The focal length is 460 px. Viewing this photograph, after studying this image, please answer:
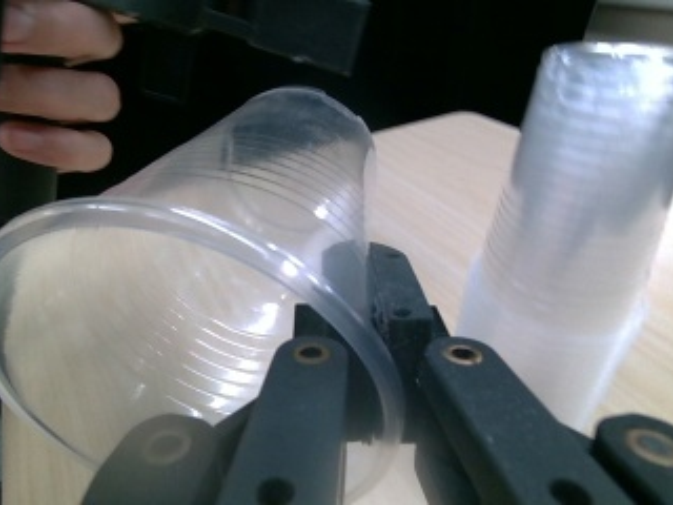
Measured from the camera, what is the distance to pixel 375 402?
0.270ft

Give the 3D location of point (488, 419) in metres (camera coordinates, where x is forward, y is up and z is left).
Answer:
(0.058, -0.021, -0.019)

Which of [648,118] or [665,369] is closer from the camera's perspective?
[648,118]

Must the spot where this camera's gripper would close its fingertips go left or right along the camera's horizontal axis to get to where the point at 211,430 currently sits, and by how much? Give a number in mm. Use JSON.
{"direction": "left", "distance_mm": 21}

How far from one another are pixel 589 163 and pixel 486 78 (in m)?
1.295

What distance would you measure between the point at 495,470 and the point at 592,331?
0.492 ft

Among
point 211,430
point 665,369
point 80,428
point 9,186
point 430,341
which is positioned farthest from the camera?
point 665,369

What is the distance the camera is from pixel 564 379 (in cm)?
19.3

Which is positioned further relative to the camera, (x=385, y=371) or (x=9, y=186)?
(x=9, y=186)

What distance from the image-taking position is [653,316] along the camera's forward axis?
0.318m

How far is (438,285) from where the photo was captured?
1.142 feet

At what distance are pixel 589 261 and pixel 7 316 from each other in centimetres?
17.7

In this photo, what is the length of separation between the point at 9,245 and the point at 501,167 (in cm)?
50.9

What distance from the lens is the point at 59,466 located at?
0.753 feet

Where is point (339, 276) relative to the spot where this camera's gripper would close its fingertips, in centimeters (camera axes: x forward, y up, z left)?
(-2.8, 0.2, 0.4)

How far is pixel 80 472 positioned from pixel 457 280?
0.885ft

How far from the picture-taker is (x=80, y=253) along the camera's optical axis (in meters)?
0.136

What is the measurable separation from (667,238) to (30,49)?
1.509ft

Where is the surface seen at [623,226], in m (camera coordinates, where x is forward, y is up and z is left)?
(0.157, 0.009, -0.097)

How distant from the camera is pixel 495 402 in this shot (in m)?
0.062

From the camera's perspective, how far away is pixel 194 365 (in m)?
0.167

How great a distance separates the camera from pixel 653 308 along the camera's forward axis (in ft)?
1.066

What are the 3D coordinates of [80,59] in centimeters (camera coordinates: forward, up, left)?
(15.6, 6.8, 9.0)

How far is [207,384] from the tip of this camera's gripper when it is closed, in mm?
85

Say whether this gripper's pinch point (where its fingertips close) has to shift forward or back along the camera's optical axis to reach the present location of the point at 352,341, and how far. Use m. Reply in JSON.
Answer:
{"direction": "back", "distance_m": 0.034}

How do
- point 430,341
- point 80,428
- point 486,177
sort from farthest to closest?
point 486,177 → point 80,428 → point 430,341

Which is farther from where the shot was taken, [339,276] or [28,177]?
[28,177]
